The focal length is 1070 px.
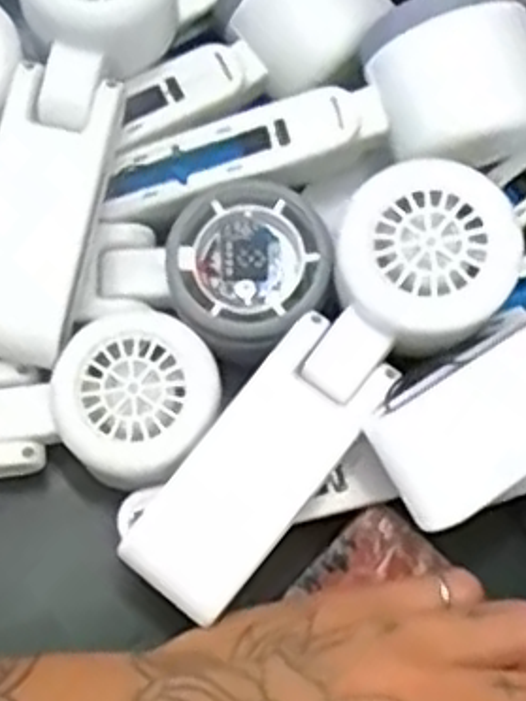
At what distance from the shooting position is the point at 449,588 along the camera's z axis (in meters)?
0.344

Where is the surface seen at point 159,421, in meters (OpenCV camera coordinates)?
(-0.035, 0.024, 0.356)

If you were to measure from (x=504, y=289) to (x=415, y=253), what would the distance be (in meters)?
0.030

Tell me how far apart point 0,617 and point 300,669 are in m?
0.141

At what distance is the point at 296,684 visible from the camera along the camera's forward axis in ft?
1.011

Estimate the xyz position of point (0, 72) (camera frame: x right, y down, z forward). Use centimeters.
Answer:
(-9.3, -9.9, 37.2)

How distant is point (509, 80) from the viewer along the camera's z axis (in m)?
0.377

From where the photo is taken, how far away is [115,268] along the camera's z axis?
1.297ft

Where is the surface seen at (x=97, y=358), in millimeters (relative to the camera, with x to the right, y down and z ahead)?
(-56, 3, 359)

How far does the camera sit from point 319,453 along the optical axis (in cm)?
34.7

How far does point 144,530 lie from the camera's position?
34.2cm

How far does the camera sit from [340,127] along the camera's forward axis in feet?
1.250

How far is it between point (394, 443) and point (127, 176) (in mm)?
139

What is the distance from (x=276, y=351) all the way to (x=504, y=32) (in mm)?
134

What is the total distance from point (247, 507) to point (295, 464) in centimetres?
2.1

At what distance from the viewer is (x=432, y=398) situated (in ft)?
1.107

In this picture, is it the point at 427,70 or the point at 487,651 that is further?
the point at 427,70

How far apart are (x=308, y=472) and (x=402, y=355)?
0.182ft

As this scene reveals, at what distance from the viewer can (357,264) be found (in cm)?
34.7
